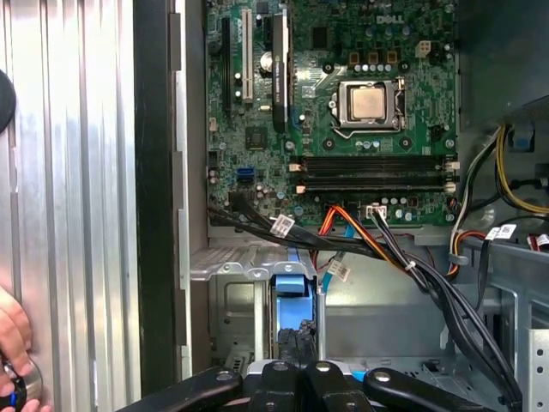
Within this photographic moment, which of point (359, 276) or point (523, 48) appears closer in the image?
point (523, 48)

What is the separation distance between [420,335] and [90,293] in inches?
13.90

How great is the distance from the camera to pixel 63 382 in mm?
366

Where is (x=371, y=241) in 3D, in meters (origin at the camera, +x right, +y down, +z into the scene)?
(0.081, 0.026, 0.281)

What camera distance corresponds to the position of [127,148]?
14.05 inches

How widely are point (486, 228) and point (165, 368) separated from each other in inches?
12.59

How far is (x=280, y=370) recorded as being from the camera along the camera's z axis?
113mm

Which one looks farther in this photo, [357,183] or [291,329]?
[357,183]

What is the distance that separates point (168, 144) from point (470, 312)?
0.244 meters

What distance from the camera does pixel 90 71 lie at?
1.166 feet

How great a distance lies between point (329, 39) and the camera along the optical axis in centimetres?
33.1

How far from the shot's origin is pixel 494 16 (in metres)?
0.282

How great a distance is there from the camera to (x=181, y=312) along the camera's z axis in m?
0.186

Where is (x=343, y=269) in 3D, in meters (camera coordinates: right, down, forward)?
(0.060, 0.051, 0.294)

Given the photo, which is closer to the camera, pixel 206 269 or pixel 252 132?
pixel 206 269

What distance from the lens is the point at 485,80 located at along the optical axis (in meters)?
0.298

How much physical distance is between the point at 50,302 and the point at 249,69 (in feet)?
1.054

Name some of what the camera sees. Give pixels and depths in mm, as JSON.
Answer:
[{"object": "motherboard", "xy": [344, 112], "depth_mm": 328}]
